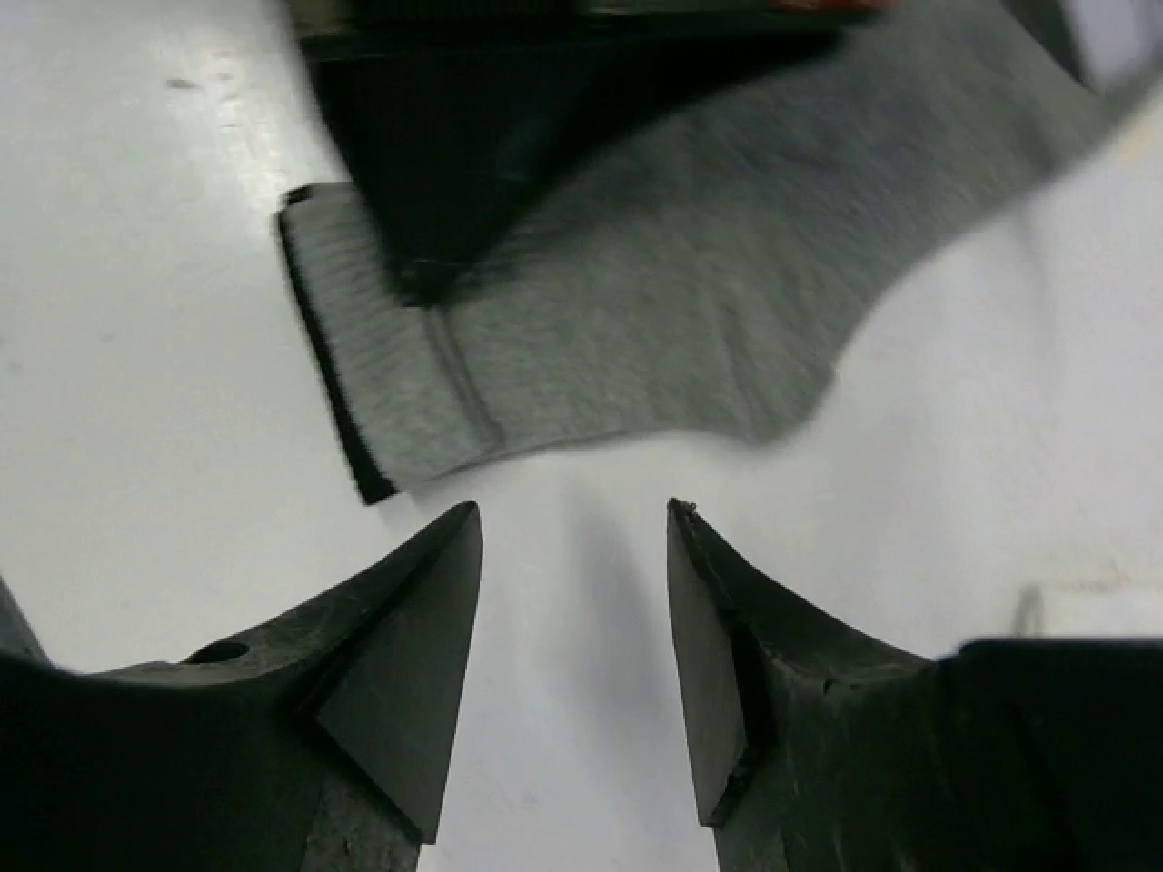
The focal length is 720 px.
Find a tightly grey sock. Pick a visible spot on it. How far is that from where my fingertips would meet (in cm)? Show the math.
Where the fingertips would meet: at (570, 521), depth ≈ 14.9 cm
Tightly grey sock: at (687, 286), depth ≈ 21.6 cm
Ahead = object depth − fingertip depth = 21.6 − 14.9 = 6.7 cm
Right of the fingertips ≈ 3.3 cm
Down from the fingertips ≈ -6.3 cm
Straight-line distance = √(ahead² + right² + down²) = √(6.7² + 3.3² + (-6.3)²) = 9.8 cm
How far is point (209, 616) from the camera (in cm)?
22.3
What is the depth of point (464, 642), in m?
0.13
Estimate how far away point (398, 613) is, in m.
0.09
